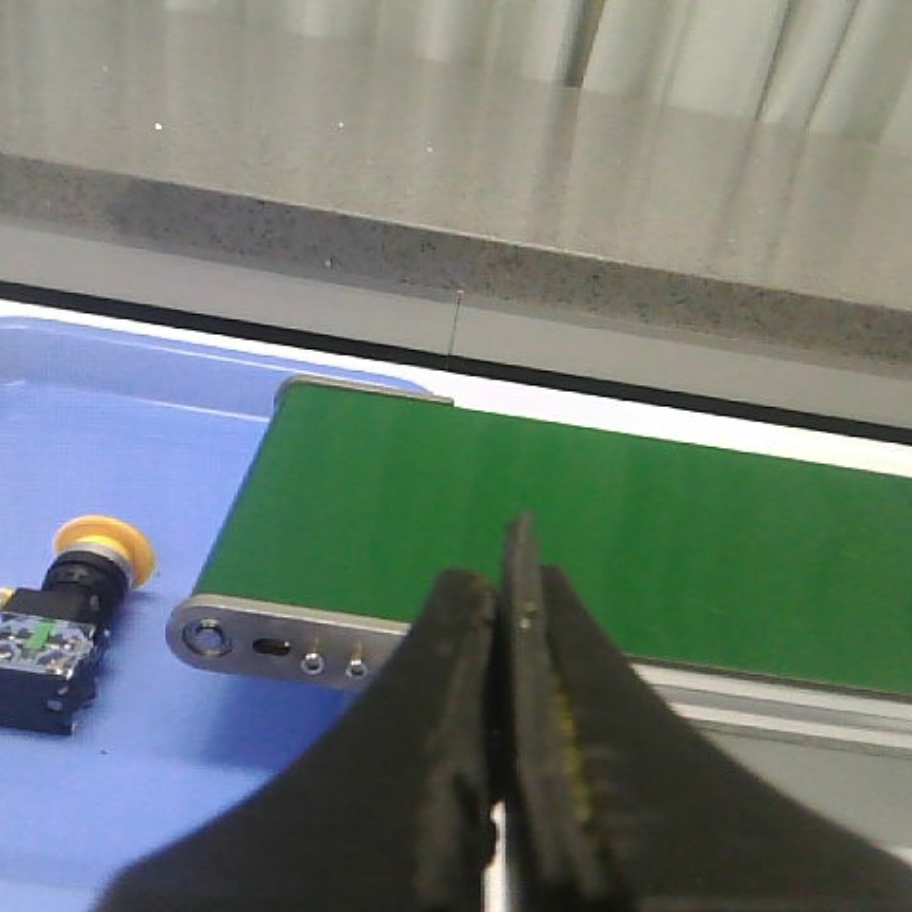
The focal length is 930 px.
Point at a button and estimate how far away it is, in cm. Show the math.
Position in the image: (56, 629)
Opposite edges: (7, 726), (106, 516)
Size in pixels = sqrt((106 - 7)^2 + (726 - 516)^2) = 232 px
Real size ≈ 8.2 cm
Distance from the camera = focal length * real size / size in pixels = 930 * 8.2 / 232 = 32.9 cm
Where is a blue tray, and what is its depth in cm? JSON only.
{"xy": [4, 437], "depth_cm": 45.9}
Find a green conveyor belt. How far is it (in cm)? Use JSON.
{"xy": [650, 551], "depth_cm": 36.0}
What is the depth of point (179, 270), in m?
0.58
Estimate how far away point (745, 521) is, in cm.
39.1
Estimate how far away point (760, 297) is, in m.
0.58
